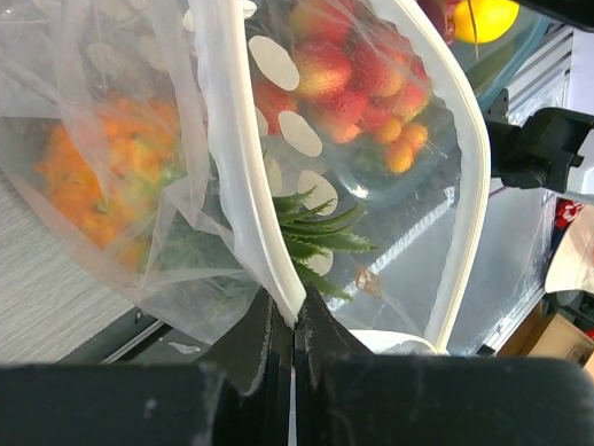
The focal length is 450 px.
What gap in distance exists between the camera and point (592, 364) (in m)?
1.237

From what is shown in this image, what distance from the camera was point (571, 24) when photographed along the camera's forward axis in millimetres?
228

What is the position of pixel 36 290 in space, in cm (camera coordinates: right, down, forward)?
(-17.9, 4.6, 30.7)

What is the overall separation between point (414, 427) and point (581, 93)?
889mm

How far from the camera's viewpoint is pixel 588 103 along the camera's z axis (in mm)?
748

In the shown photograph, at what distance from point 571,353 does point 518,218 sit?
2.326 ft

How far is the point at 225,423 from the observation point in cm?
4.1

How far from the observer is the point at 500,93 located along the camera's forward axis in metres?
0.601

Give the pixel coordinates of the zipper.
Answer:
[236,180]

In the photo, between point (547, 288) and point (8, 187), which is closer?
point (8, 187)

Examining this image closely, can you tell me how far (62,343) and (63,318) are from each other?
21 millimetres

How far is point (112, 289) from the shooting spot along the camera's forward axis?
33.7 centimetres

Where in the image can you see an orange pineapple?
(104, 180)

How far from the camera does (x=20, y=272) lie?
296mm

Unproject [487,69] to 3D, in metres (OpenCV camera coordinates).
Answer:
(0.229, -0.184, 0.536)

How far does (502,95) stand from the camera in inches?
24.06

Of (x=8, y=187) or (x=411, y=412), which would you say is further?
(x=8, y=187)

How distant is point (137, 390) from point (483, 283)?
0.835 metres

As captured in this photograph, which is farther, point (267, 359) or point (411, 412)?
point (267, 359)
